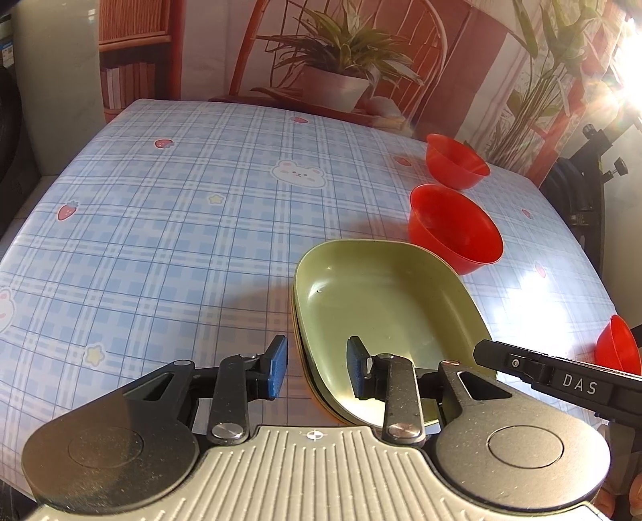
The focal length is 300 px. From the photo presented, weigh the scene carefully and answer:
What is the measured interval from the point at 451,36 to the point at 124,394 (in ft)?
2.315

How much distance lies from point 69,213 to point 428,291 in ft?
1.171

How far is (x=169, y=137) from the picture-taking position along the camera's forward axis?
348 mm

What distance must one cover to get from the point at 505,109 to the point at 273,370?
2.596ft

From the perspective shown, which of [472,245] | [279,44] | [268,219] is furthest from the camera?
[279,44]

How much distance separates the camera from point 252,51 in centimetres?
45.5

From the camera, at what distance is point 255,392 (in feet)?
0.307

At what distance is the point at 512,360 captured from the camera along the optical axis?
0.143m

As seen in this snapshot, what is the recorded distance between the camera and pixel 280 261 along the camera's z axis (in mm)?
258

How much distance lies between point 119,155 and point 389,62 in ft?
1.702

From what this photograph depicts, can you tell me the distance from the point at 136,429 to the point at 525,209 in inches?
24.46

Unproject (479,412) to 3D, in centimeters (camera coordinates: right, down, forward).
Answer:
(4.1, 3.6, 6.1)

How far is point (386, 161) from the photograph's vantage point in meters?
0.420

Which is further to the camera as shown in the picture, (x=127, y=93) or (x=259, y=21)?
(x=127, y=93)

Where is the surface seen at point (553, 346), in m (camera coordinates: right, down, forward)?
(0.286, 0.092, 0.268)

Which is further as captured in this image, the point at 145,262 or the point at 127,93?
the point at 127,93

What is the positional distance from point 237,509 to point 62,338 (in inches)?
8.72

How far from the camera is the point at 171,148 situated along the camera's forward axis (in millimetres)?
332

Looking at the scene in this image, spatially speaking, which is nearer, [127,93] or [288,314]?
[288,314]

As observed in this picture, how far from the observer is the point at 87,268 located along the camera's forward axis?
8.09 inches

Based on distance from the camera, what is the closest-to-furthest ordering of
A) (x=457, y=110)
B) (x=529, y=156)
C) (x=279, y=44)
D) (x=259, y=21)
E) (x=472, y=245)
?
(x=472, y=245) → (x=259, y=21) → (x=279, y=44) → (x=457, y=110) → (x=529, y=156)

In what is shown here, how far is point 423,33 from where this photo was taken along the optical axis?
0.426 metres

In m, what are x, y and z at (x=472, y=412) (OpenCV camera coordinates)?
(0.039, 0.036, 0.062)
